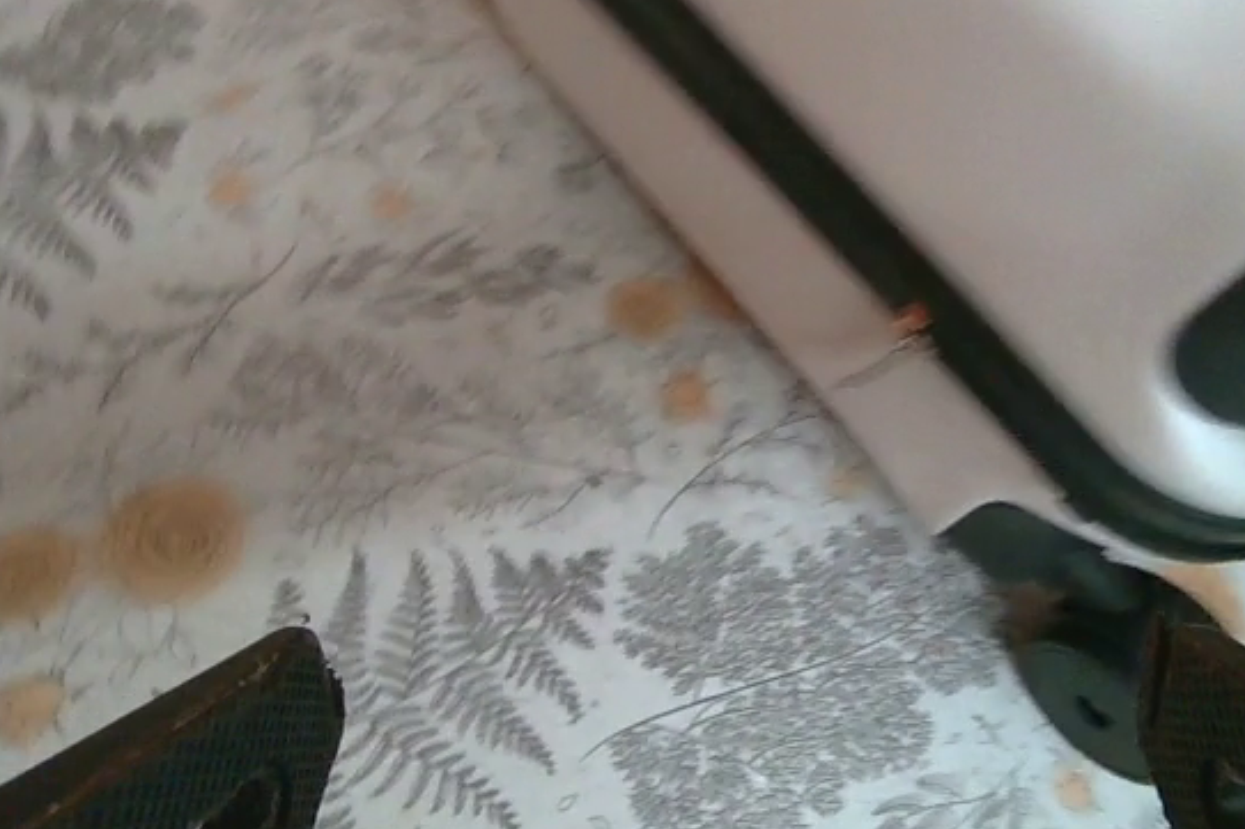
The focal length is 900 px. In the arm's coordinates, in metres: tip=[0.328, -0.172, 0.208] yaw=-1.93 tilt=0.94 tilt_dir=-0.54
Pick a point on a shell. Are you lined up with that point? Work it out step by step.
Shell: at (1023, 70)
Spot straight below the gripper: (582, 756)
Gap right in the picture ≈ 0.063 m
Gap up in the picture ≈ 0.119 m
Picture right, in the arm's axes = (cos(yaw), sin(yaw)) = (cos(-1.93), sin(-1.93)) = (-0.352, -0.936)
Picture up, in the arm's axes = (-sin(yaw), cos(yaw)) = (0.936, -0.352)
Move = gap right · picture right + gap up · picture up = 0.063 · (-0.352, -0.936) + 0.119 · (0.936, -0.352) = (0.089, -0.101) m
New position = tip + move = (0.328, -0.172) + (0.089, -0.101) = (0.417, -0.273) m
Length of the move = √(0.089² + (-0.101)²) = 0.135 m
Lined up (within 0.02 m)? 0.135 ≥ 0.02, so no
